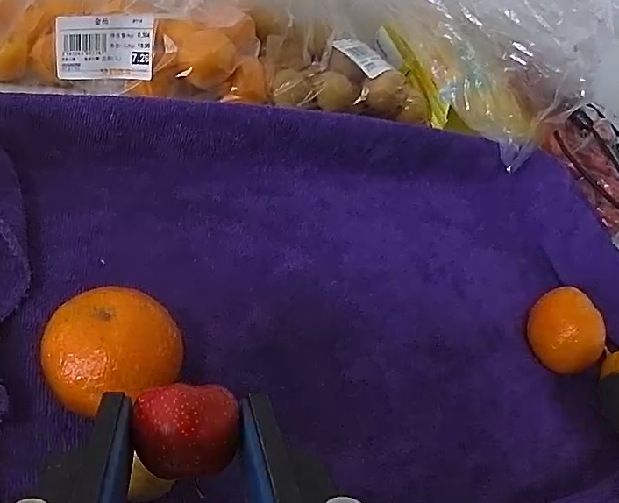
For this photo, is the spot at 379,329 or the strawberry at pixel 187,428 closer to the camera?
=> the strawberry at pixel 187,428
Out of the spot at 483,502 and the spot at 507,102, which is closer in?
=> the spot at 483,502
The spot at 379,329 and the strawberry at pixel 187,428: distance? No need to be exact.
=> about 5 inches
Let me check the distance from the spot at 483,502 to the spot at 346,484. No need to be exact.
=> about 2 inches
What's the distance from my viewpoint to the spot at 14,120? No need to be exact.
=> about 8 inches
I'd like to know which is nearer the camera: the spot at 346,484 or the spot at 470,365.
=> the spot at 346,484
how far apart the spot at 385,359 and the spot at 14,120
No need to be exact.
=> about 7 inches
